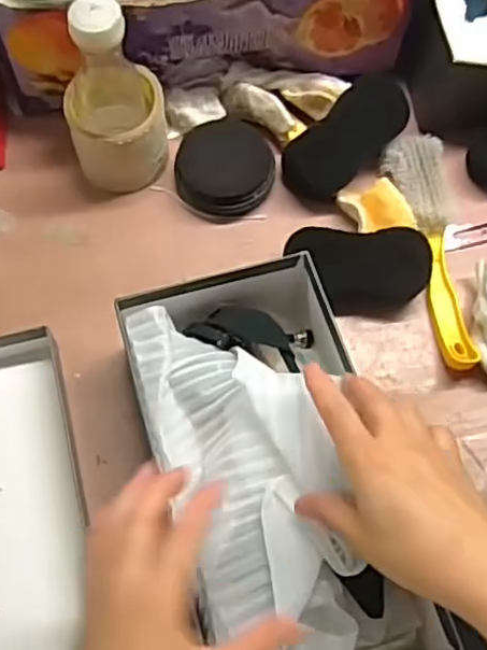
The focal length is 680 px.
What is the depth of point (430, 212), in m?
0.59
